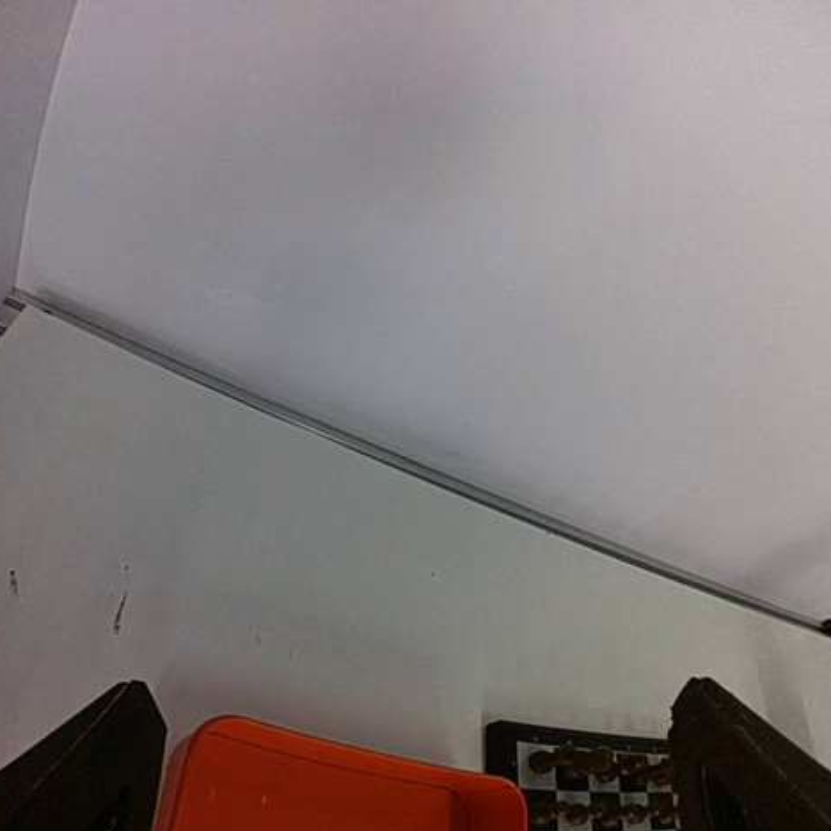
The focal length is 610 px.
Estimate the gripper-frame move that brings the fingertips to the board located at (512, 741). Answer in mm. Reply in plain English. The hand-frame displacement from the fingertips to the board located at (512, 741) is 64mm to the right, 258mm down and 169mm forward.
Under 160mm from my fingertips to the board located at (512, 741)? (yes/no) No.
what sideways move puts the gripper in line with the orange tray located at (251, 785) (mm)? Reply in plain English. 86mm to the left to line up with the orange tray.
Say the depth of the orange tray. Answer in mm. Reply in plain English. Estimated at 270mm.
